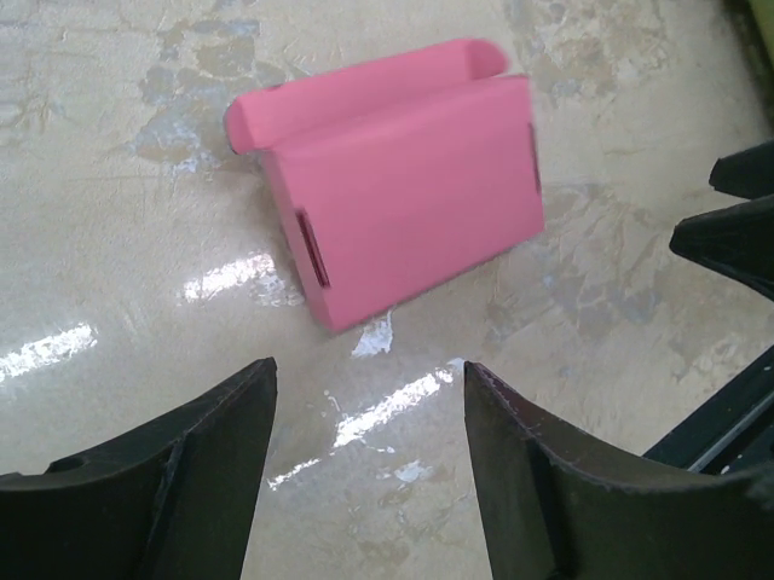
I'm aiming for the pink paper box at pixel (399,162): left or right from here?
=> Going by the photo, right.
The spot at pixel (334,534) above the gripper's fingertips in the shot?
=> No.
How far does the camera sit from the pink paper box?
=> The pink paper box sits about 20.2cm away.
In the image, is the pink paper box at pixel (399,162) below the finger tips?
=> No.
